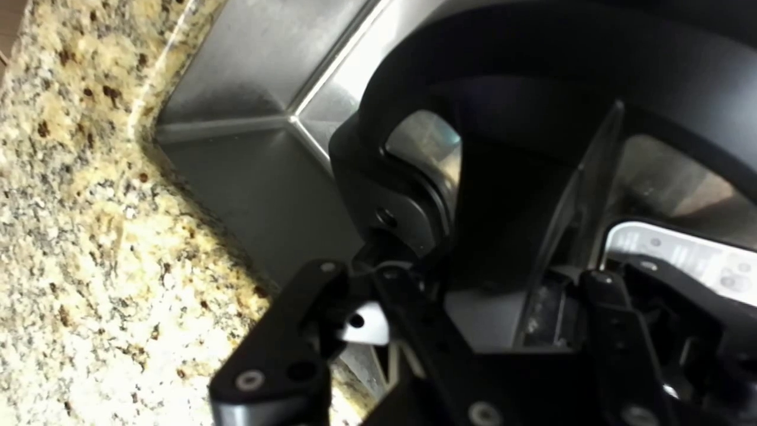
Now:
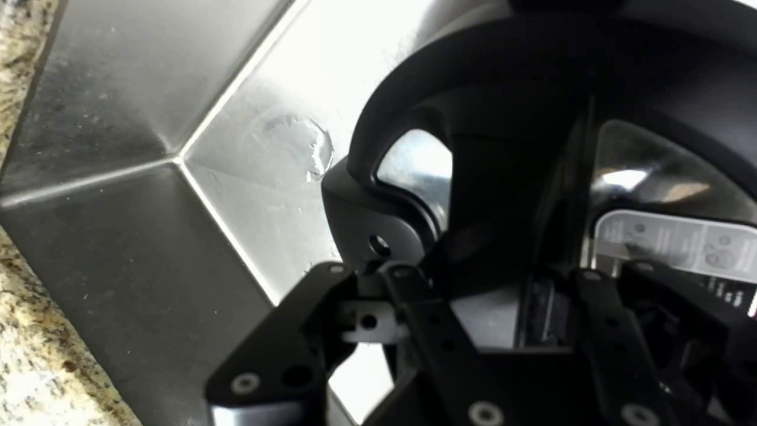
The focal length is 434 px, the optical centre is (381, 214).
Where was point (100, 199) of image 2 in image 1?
[238, 144]
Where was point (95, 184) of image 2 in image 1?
[231, 130]
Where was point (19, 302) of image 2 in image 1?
[199, 224]
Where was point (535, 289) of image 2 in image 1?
moved
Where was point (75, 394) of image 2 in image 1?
hidden
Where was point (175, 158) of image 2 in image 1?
[291, 116]
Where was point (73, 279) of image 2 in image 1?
[238, 211]
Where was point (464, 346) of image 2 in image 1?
on the gripper
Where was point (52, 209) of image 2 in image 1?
[202, 146]
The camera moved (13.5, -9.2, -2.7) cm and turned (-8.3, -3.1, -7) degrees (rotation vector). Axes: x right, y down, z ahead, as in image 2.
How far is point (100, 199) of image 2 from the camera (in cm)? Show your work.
Same point in image 1: (238, 144)
Lens distortion: small
With the camera's turn undone = (238, 144) rotated by (8.3, 3.1, 7) degrees = (272, 63)
Parallax in x = 272 − 100 = 172 px
Pixels from centre = 272 − 381 = -109 px
Depth = (focal length × move right − pixels from centre × move ahead) / parallax = (434 × 13.5 − (-109) × (-2.7)) / 172 = (5859 − 294.3) / 172 = 5564.7 / 172 = 32.4 cm
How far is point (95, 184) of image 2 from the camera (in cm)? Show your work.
Same point in image 1: (231, 130)
Lens distortion: small
With the camera's turn undone = (231, 130) rotated by (8.3, 3.1, 7) degrees = (267, 48)
Parallax in x = 267 − 95 = 172 px
Pixels from centre = 267 − 381 = -114 px
Depth = (focal length × move right − pixels from centre × move ahead) / parallax = (434 × 13.5 − (-114) × (-2.7)) / 172 = (5859 − 307.8) / 172 = 5551.2 / 172 = 32.3 cm
